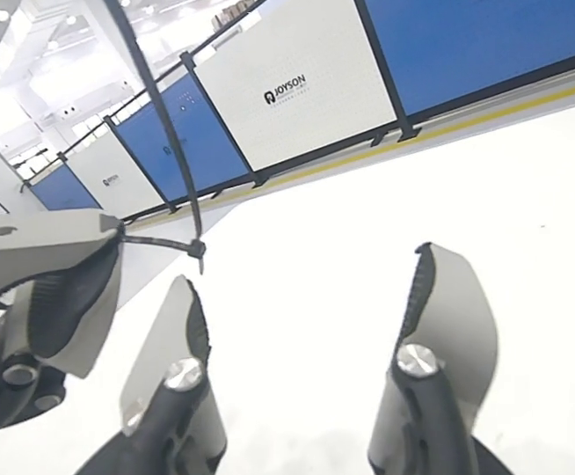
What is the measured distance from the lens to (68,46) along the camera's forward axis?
7.173 metres

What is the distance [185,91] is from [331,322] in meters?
3.098

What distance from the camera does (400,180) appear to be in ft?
1.574

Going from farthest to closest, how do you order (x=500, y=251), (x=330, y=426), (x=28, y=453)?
(x=28, y=453), (x=500, y=251), (x=330, y=426)

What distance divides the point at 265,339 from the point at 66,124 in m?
7.951

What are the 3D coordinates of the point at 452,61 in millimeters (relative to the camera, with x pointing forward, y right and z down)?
(2179, 900, -921)

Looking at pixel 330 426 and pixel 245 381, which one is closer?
pixel 330 426

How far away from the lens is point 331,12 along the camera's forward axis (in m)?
2.326

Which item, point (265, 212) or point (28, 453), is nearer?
point (28, 453)

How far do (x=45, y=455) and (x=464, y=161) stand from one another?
0.520 metres

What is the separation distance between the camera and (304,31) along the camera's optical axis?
2455 mm

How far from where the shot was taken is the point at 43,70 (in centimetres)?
703.9

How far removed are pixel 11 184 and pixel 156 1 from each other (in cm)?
450.9

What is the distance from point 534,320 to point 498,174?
0.659 feet

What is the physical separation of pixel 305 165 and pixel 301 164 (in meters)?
0.036

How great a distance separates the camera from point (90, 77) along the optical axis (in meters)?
7.307

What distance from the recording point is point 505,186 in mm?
358

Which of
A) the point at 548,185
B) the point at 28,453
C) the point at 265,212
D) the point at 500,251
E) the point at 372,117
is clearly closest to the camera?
the point at 500,251

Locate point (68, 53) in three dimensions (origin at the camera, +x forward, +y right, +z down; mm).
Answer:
(7176, -3598, -3022)

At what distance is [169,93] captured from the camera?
3.181 m

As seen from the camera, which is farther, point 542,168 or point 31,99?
point 31,99

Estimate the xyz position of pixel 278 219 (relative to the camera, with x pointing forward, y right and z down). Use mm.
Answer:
(587, -6, -23)

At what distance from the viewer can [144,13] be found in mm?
7460
